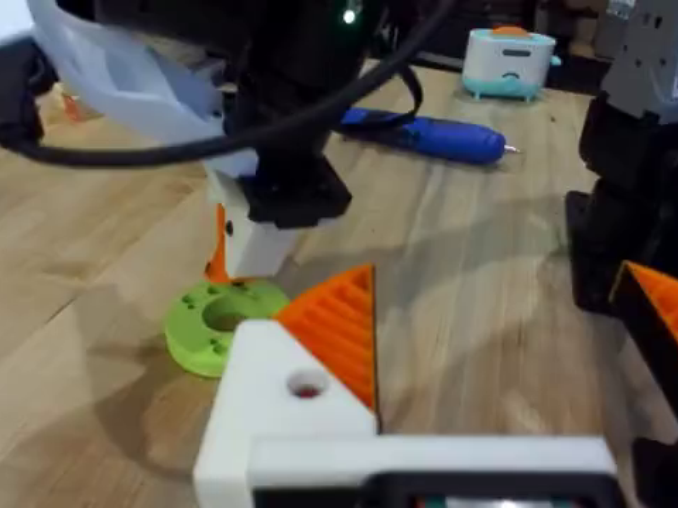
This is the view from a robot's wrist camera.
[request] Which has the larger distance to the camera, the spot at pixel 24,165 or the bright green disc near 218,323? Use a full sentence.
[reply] In terms of distance to the camera, between the spot at pixel 24,165 and the bright green disc near 218,323 the larger belongs to the spot at pixel 24,165.
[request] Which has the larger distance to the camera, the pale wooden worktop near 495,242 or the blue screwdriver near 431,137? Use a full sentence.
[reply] In terms of distance to the camera, between the pale wooden worktop near 495,242 and the blue screwdriver near 431,137 the larger belongs to the blue screwdriver.
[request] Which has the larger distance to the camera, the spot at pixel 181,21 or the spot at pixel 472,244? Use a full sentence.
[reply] In terms of distance to the camera, between the spot at pixel 181,21 and the spot at pixel 472,244 the larger belongs to the spot at pixel 472,244.
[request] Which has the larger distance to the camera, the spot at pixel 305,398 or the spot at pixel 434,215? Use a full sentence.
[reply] In terms of distance to the camera, between the spot at pixel 305,398 and the spot at pixel 434,215 the larger belongs to the spot at pixel 434,215.
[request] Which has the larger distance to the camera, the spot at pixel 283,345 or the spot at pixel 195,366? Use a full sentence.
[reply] In terms of distance to the camera, between the spot at pixel 283,345 and the spot at pixel 195,366 the larger belongs to the spot at pixel 195,366.
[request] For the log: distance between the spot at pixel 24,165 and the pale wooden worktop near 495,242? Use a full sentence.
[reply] A straight line from the spot at pixel 24,165 to the pale wooden worktop near 495,242 would be 49.3 cm long.
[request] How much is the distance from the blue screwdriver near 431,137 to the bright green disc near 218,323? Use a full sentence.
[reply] The distance of the blue screwdriver near 431,137 from the bright green disc near 218,323 is about 36.1 cm.
